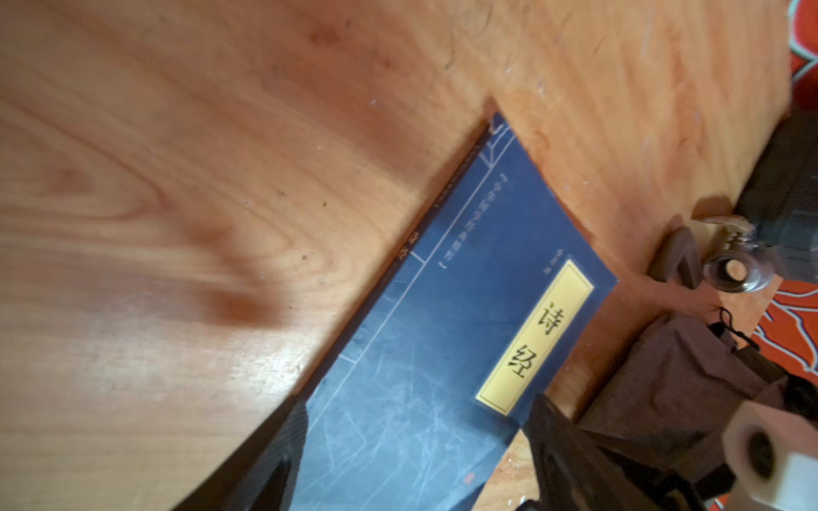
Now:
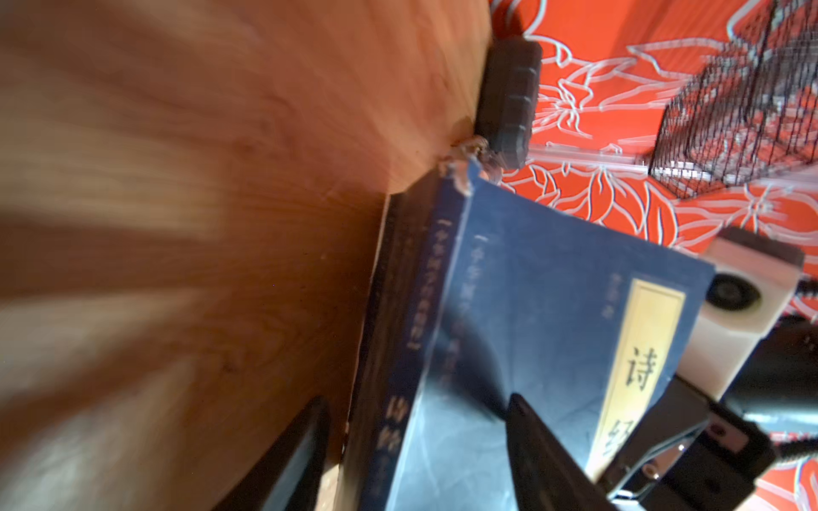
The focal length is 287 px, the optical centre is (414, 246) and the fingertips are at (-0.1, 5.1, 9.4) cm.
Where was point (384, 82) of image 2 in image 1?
[627, 138]
